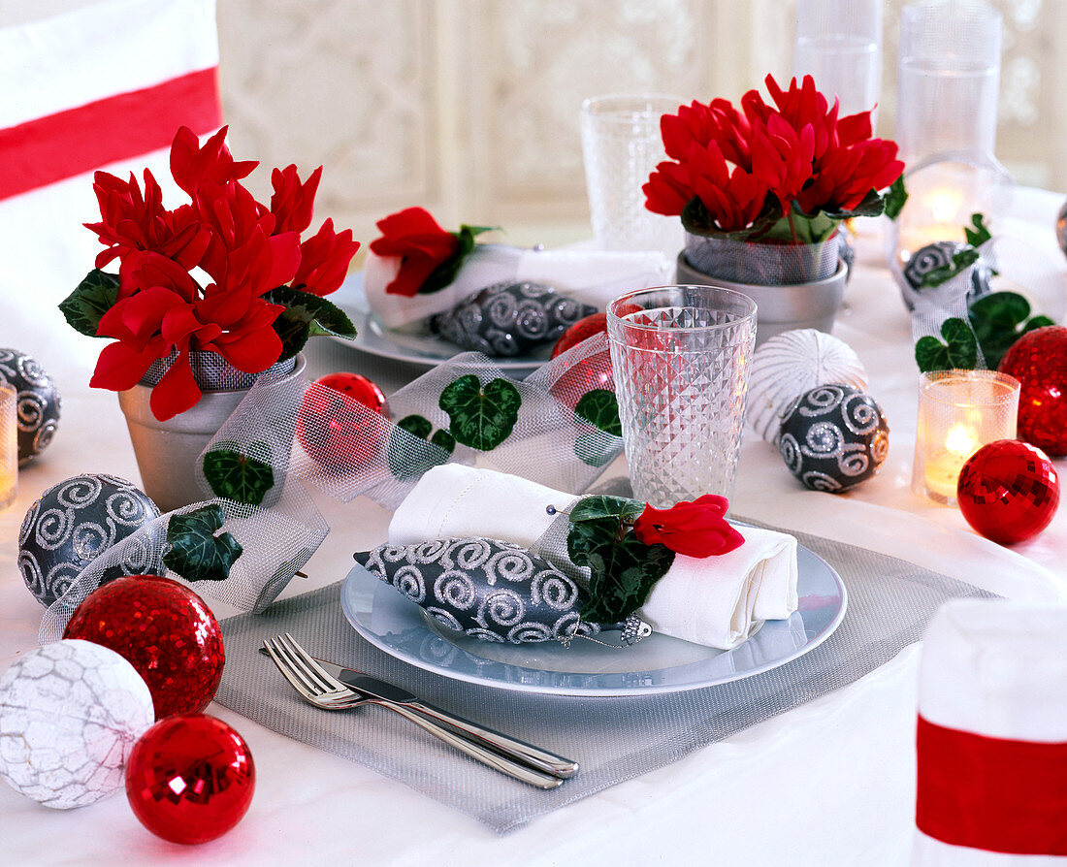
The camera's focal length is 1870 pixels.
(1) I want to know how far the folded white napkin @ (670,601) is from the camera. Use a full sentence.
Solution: The range from the camera to the folded white napkin @ (670,601) is 99.2 cm.
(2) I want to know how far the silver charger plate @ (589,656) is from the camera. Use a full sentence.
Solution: The range from the camera to the silver charger plate @ (589,656) is 99.0 cm.
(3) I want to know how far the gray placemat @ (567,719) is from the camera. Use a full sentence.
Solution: The range from the camera to the gray placemat @ (567,719) is 96.5 cm.
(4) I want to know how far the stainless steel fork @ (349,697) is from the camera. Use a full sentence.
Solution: The range from the camera to the stainless steel fork @ (349,697) is 97.9 cm.
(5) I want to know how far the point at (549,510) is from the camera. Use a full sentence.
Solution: The range from the camera to the point at (549,510) is 105.4 cm.
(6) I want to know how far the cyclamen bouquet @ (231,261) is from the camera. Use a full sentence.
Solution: The range from the camera to the cyclamen bouquet @ (231,261) is 111.8 cm.
